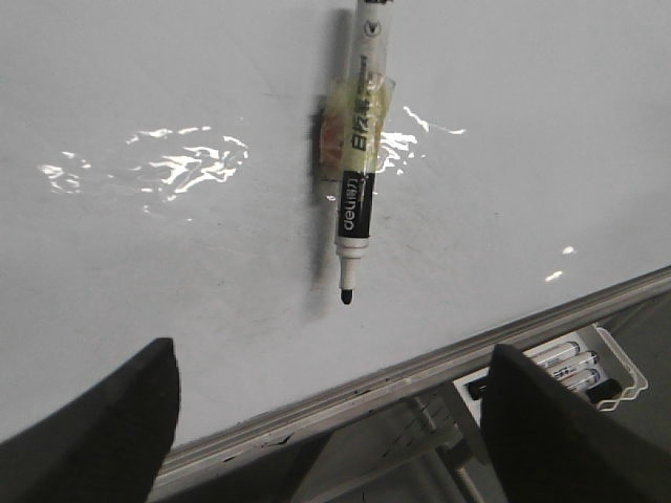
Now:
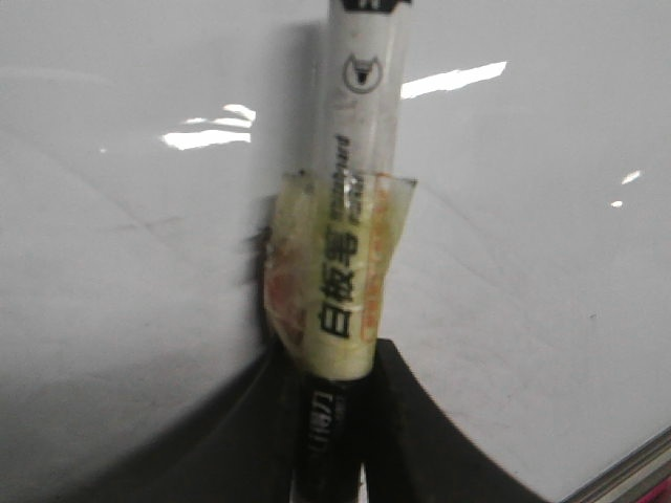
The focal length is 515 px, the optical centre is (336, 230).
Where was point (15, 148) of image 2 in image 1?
[234, 48]
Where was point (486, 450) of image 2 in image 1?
[430, 280]
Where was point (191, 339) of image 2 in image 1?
[288, 159]
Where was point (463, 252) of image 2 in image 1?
[423, 151]
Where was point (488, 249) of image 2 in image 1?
[436, 154]
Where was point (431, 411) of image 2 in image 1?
on the gripper
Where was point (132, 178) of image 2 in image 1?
[275, 72]
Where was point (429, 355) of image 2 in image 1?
[401, 208]
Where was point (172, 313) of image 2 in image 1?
[282, 143]
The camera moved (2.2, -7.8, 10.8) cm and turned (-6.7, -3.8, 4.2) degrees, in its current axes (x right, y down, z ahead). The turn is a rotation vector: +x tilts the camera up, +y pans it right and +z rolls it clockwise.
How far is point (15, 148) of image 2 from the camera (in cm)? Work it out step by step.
Same point in image 1: (234, 48)
Lens distortion: small
Without the rotation = (234, 48) rotated by (6.7, 3.8, -4.2) degrees = (249, -13)
Shift in x = 249 - 15 = 234 px
Pixels from centre = 249 - 336 = -87 px
Depth = (focal length * move right - pixels from centre * move ahead) / shift = (515 * 2.2 - (-87) * 10.8) / 234 = (1133 - (-939.6)) / 234 = 2072.6 / 234 = 8.9 cm
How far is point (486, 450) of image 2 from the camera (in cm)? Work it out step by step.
Same point in image 1: (430, 280)
Lens distortion: small
Without the rotation = (430, 280) rotated by (6.7, 3.8, -4.2) degrees = (467, 212)
Shift in y = 212 - 450 = -238 px
Pixels from centre = 212 - 230 = -18 px
Depth = (focal length * move down - pixels from centre * move ahead) / shift = (515 * (-7.8) - (-18) * 10.8) / (-238) = (-4017 - (-194.4)) / (-238) = -3822.6 / (-238) = 16.1 cm
